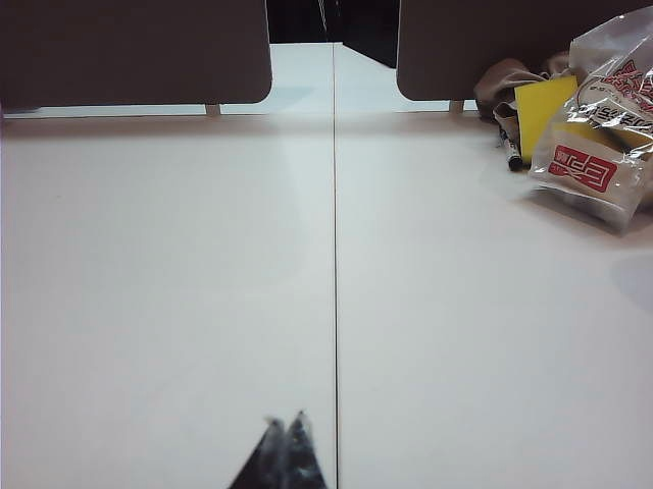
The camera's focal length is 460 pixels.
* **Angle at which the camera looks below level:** 32 deg
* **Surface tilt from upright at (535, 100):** 44 deg
